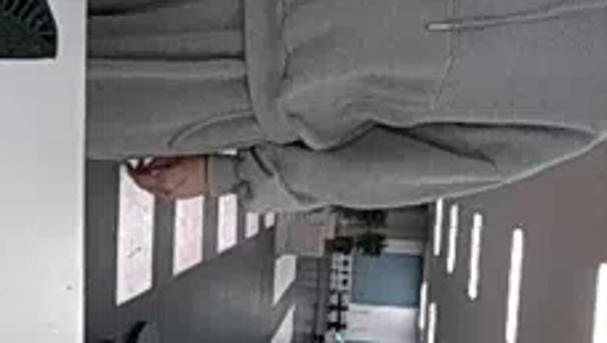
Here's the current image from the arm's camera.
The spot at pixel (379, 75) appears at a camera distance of 68 cm.
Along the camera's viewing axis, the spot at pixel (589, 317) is 421 cm out.
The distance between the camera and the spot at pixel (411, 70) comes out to 67 cm.
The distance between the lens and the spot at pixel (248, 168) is 83 cm.
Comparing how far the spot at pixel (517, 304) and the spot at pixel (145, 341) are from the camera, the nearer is the spot at pixel (145, 341).
